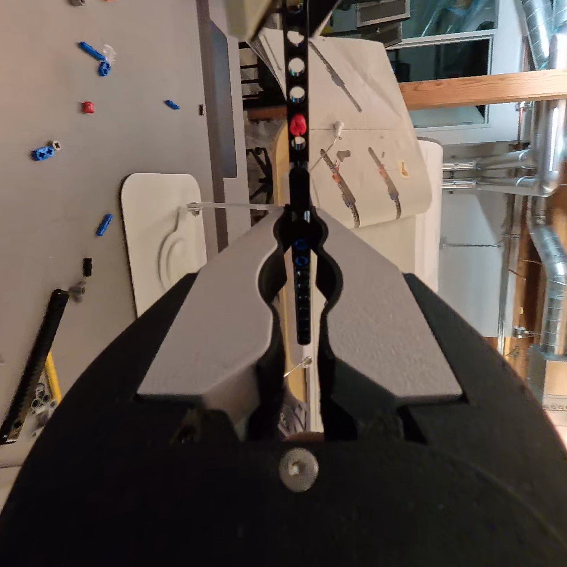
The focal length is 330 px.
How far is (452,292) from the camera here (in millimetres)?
4661

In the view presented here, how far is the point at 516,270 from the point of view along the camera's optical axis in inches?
164.62

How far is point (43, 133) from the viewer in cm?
24.8

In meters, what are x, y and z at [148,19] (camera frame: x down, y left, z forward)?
(-0.306, 0.155, 0.350)

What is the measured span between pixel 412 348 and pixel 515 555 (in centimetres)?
3.5

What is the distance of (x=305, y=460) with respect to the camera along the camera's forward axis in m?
0.056

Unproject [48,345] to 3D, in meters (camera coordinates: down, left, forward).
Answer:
(0.041, 0.170, 0.261)

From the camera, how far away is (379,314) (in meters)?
0.082

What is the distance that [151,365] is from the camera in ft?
0.240

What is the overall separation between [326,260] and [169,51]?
0.441 m

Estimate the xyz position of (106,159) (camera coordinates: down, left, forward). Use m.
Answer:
(-0.122, 0.167, 0.311)

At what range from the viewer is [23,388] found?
25.0cm

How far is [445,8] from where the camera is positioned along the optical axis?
3.747m

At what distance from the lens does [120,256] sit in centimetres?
33.8
